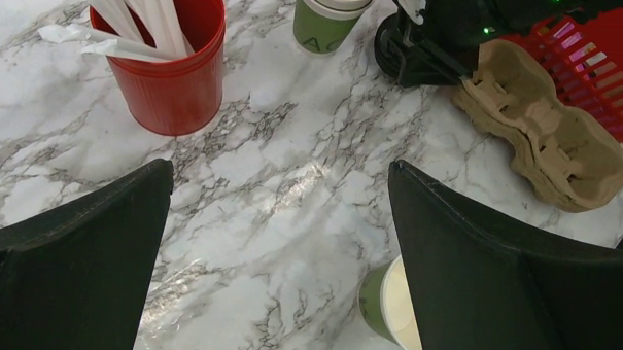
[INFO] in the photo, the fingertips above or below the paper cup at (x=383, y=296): above
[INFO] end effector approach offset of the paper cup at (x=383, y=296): 0.5 inches
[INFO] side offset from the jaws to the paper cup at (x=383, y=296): 2.9 inches to the right
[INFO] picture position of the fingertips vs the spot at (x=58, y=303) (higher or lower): higher
